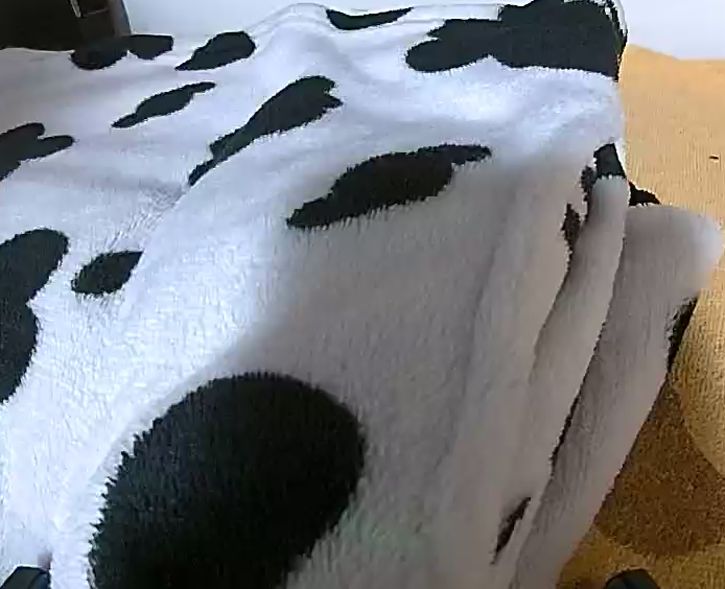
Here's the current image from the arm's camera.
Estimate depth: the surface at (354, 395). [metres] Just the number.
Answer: 0.088
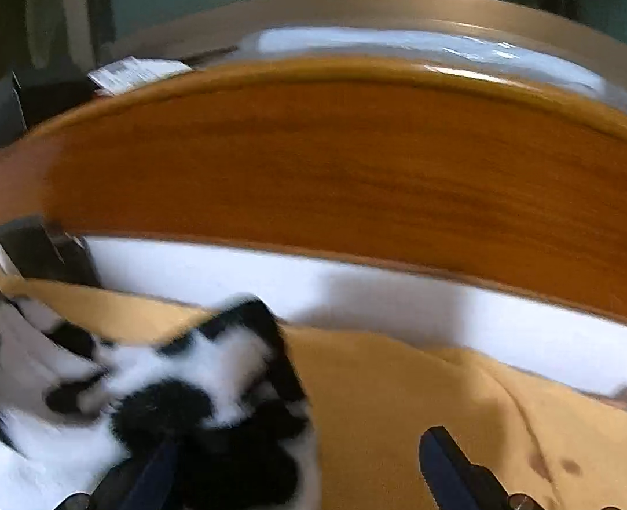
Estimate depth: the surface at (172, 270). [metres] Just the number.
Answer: 0.294
